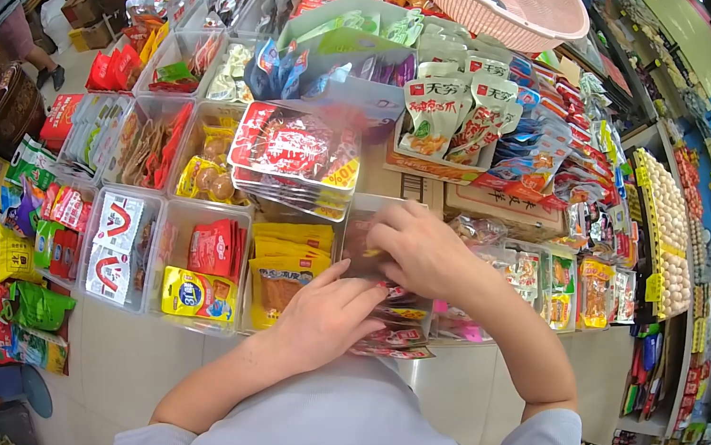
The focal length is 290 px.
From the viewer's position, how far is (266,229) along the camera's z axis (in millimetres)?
422

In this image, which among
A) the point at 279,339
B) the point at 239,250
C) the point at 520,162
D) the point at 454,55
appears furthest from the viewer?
the point at 239,250

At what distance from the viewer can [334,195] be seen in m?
0.368

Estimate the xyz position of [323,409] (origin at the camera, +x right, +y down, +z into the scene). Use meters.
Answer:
(-0.032, 0.187, 0.247)

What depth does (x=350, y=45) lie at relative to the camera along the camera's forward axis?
33.0 centimetres

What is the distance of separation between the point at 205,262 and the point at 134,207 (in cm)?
15.9

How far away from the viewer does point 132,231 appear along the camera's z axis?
0.376 meters

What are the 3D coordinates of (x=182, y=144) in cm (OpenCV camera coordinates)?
(-29.8, -13.3, 42.5)

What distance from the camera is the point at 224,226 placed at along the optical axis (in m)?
0.433

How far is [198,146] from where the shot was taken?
51.7 cm

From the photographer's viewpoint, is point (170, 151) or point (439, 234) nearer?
point (439, 234)

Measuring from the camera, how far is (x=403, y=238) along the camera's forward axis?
11.44 inches

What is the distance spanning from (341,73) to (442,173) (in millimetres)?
204

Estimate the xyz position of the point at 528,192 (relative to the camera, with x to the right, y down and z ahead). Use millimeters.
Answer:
(288, -49, 422)

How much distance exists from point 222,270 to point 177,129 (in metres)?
0.248

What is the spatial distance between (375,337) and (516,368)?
0.585 feet

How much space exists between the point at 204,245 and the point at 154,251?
0.303 feet

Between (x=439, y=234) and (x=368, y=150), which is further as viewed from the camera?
(x=368, y=150)

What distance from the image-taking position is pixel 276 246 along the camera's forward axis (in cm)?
43.2

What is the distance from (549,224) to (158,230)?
2.222ft

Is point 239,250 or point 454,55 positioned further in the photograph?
point 239,250

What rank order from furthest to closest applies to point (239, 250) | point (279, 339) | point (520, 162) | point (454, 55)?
1. point (239, 250)
2. point (520, 162)
3. point (454, 55)
4. point (279, 339)

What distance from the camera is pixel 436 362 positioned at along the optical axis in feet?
5.039
